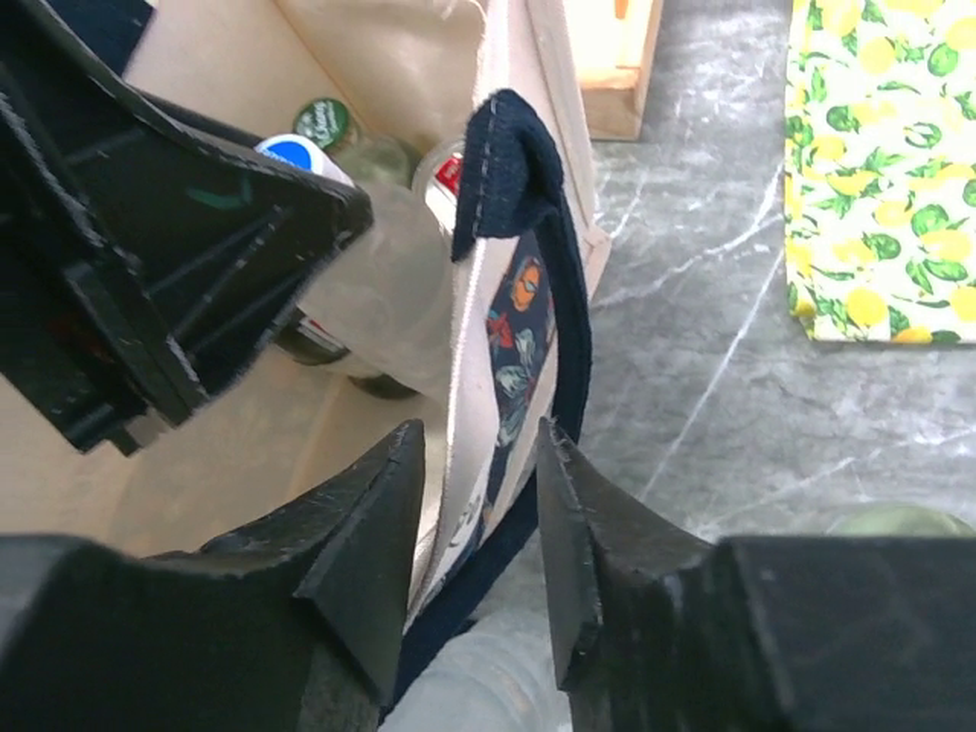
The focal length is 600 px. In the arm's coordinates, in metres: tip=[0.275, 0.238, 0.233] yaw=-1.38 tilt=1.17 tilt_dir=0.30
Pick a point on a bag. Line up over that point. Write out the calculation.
Bag: at (241, 61)
Where the gripper would land: (590, 494)
Gap right in the image ≈ -0.112 m
Gap up in the image ≈ 0.163 m
Image right, in the arm's axes = (cos(yaw), sin(yaw)) = (cos(-1.38), sin(-1.38)) = (0.190, -0.982)
Image up, in the arm's axes = (-sin(yaw), cos(yaw)) = (0.982, 0.190)
Move = gap right * image right + gap up * image up = -0.112 * (0.190, -0.982) + 0.163 * (0.982, 0.190) = (0.139, 0.141) m
Goal = tip + move = (0.275, 0.238) + (0.139, 0.141) = (0.414, 0.379) m
Distance to move = sqrt(0.139^2 + 0.141^2) = 0.198 m
Already lined up (within 0.02 m)? 0.198 >= 0.02, so no
